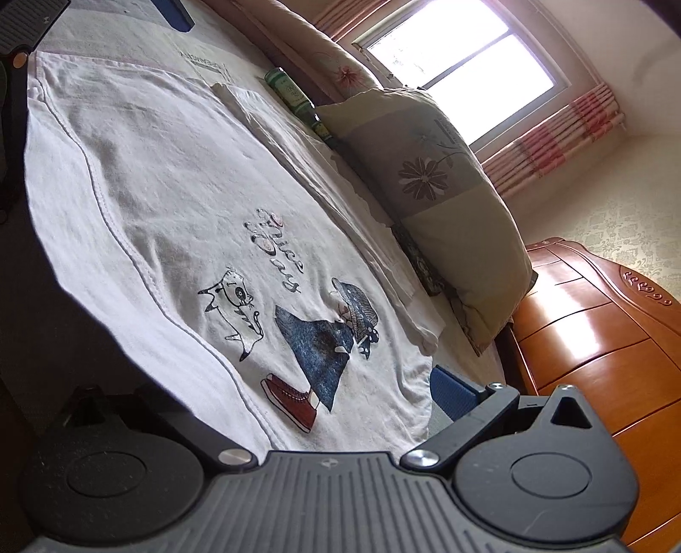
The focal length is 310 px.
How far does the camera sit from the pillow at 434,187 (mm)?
656 mm
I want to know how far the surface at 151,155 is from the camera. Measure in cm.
18.9 cm
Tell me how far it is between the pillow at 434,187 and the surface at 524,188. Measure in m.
2.179 m
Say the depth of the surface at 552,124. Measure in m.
1.968 m
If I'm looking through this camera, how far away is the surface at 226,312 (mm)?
171 mm
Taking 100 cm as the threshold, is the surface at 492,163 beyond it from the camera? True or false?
true
